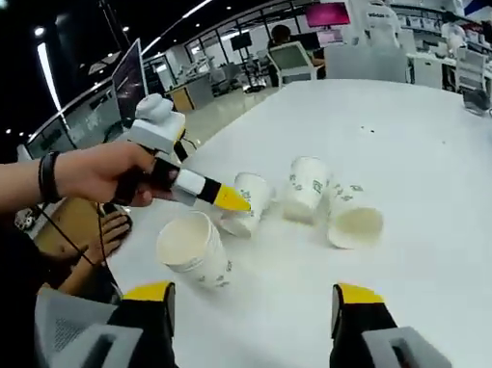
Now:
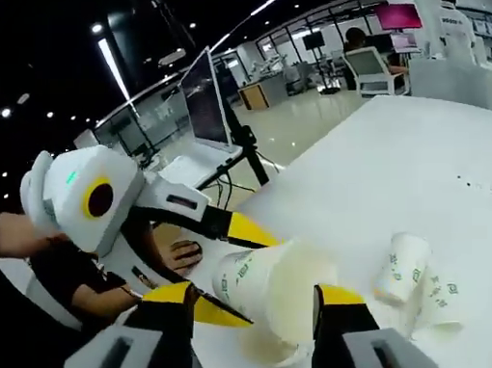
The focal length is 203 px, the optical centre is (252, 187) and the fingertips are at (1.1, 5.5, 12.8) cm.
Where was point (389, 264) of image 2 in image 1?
[289, 181]
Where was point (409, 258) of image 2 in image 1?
[307, 173]
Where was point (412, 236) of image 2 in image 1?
[308, 158]
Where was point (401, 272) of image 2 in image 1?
[301, 184]
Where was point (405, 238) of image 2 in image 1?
[302, 159]
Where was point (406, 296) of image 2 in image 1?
[313, 203]
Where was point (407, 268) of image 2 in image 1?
[307, 180]
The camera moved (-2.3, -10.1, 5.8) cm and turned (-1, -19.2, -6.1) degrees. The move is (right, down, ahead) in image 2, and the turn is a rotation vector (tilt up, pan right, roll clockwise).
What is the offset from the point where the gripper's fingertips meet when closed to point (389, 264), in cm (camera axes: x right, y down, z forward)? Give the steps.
In image 1: (289, 181)
Lens distortion: too large to triangulate
Depth by eye ≈ 20.1 cm
Right of the camera ≈ 17.4 cm
Down from the camera ≈ 9.9 cm
Offset = (right, down, depth) - fingertips = (17.4, 9.9, 20.1) - (1.1, 5.5, 12.8) = (16.3, 4.4, 7.3) cm
If I closed now, would that point be between the fingertips? no
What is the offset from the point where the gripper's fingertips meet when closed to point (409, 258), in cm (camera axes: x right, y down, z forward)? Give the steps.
In image 1: (307, 173)
Lens distortion: too large to triangulate
Depth by eye ≈ 18.3 cm
Right of the camera ≈ 19.5 cm
Down from the camera ≈ 8.9 cm
Offset = (right, down, depth) - fingertips = (19.5, 8.9, 18.3) - (1.1, 5.5, 12.8) = (18.4, 3.4, 5.5) cm
If I closed now, would that point be between the fingertips? no
